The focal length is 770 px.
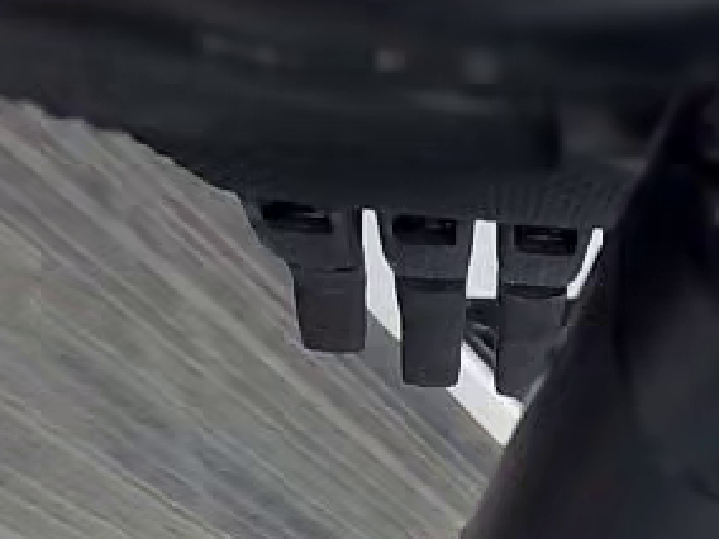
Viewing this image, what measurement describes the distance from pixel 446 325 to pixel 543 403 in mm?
122

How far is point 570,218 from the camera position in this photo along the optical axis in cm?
8.8

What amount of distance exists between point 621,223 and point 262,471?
0.744 meters

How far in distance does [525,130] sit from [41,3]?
0.029m

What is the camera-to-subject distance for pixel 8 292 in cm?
66.9

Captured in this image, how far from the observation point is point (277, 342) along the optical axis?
0.765 m

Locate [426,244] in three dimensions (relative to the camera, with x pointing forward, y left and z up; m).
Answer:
(0.155, -0.013, 0.005)

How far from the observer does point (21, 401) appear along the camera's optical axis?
2.209 feet

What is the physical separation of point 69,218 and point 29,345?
102 mm

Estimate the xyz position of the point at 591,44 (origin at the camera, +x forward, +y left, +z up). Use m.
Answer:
(0.046, -0.013, 0.013)

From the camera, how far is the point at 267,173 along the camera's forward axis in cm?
7.8

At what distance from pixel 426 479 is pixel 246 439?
8.16 inches

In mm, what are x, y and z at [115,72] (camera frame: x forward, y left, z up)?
(57, 15, 12)

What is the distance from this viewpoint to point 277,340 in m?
0.765

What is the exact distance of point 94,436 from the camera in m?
0.697

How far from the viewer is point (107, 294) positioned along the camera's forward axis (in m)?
0.699

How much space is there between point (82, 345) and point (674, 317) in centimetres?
68.9

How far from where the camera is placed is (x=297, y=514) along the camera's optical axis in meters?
0.777
